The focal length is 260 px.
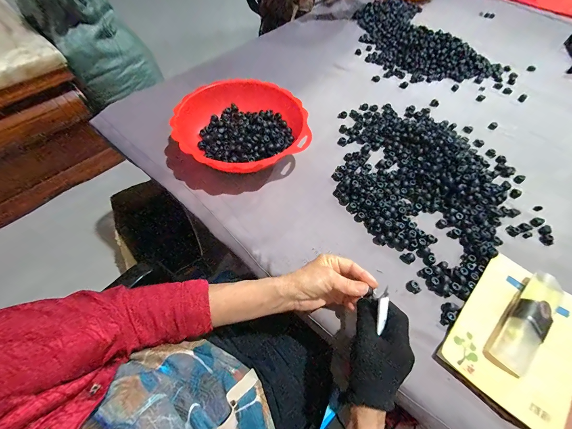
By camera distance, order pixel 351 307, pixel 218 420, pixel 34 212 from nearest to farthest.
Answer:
pixel 218 420, pixel 351 307, pixel 34 212

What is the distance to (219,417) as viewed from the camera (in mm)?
275

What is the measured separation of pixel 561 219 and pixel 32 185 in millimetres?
1627

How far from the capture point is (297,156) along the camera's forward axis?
1.746ft

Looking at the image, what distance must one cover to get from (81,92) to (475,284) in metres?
1.297

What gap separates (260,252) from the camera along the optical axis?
431mm

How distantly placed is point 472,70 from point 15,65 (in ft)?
4.438

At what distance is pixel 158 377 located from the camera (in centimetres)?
28.7

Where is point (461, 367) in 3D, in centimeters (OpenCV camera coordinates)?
(22.6, 19.8, 34.0)

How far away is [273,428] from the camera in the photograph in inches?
12.68

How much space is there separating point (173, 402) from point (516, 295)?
0.477 m

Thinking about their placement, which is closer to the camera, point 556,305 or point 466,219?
point 556,305

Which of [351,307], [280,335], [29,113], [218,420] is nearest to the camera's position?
[218,420]

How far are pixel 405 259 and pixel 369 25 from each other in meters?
0.847

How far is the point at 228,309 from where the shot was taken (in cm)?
32.7

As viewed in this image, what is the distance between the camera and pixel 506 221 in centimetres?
48.1

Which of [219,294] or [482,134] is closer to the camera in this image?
[219,294]

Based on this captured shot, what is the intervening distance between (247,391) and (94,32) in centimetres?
124.8

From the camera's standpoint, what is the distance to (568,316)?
0.377m

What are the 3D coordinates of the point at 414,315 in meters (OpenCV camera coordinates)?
(0.188, 0.147, 0.385)

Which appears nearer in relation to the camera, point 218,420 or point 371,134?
point 218,420

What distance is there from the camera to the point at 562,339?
0.363 meters

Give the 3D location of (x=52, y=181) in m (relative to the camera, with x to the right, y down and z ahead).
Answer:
(-0.968, -0.136, 1.090)
